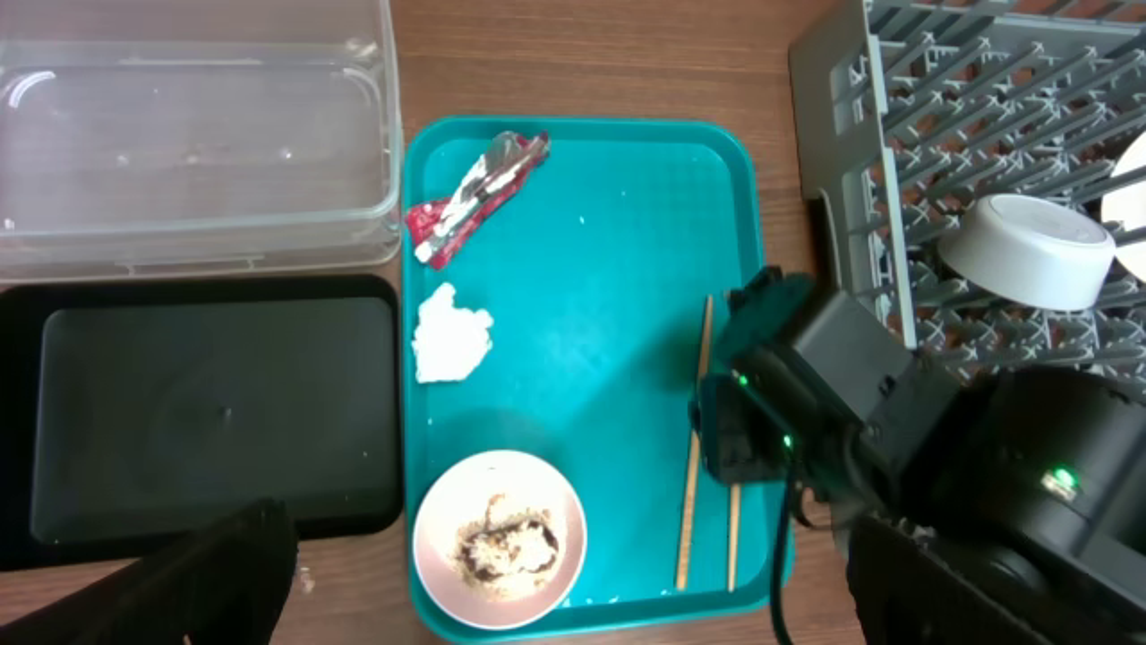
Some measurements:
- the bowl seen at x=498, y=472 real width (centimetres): 12.1
